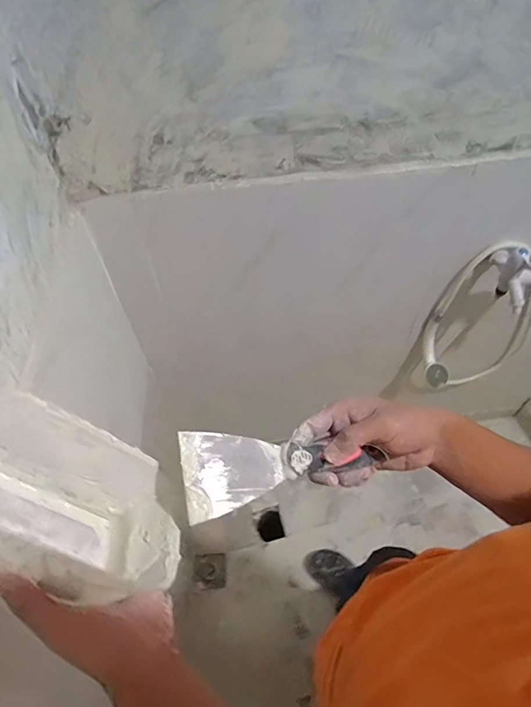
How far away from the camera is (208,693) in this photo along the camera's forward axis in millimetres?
338

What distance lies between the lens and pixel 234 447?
37.5 centimetres

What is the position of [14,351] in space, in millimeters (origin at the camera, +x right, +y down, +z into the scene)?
(-295, -2, 501)

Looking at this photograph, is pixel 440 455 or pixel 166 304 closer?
pixel 440 455

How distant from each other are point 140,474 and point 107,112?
52.4 centimetres

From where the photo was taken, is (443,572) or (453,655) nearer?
(453,655)

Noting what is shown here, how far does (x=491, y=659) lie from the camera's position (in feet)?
0.838

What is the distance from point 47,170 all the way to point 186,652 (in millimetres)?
1316

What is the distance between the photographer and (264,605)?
1.358 meters

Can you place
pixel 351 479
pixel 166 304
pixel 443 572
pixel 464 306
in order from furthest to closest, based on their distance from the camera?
pixel 464 306, pixel 166 304, pixel 351 479, pixel 443 572

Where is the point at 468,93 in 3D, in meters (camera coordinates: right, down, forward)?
(0.323, -0.413, 0.679)

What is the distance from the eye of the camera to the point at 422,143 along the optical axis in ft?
2.378

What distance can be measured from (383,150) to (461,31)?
18.1 centimetres

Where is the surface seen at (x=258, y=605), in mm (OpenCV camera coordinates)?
(-23, 801, 1358)

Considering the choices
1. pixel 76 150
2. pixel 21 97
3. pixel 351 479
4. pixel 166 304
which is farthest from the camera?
pixel 166 304

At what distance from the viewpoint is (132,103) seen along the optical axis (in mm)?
611

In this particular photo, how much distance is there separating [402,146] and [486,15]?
19.2 cm

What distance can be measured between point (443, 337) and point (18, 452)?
1.120 metres

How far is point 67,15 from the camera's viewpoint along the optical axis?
52.0cm

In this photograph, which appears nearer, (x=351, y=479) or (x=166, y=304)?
(x=351, y=479)

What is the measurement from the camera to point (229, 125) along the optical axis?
650mm

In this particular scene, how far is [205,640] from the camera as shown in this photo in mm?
1288

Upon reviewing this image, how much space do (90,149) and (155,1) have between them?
0.718 ft
